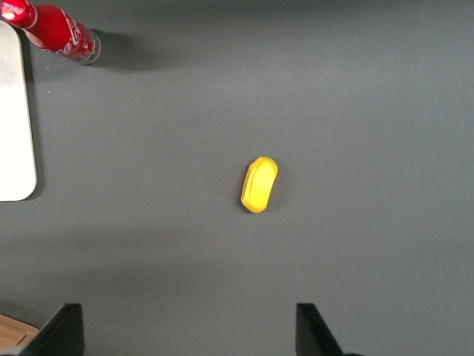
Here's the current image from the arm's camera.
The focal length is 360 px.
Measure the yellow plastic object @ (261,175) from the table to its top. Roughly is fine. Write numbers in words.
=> five centimetres
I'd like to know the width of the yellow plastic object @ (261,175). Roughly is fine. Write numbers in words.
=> four centimetres
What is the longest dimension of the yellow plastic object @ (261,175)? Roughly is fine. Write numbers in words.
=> eight centimetres
